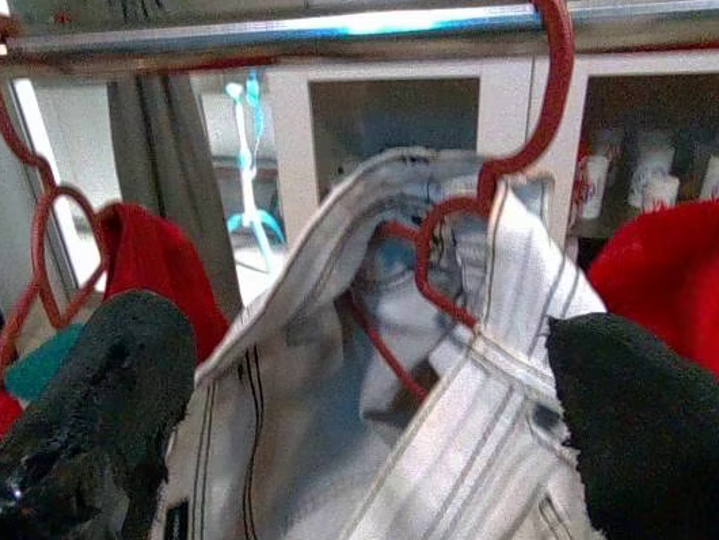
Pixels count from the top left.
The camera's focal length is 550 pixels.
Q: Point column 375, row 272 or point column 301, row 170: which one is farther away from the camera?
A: Point column 301, row 170
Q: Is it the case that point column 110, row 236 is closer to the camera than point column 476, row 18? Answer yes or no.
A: No
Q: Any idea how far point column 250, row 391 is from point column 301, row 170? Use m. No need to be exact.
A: About 0.58 metres
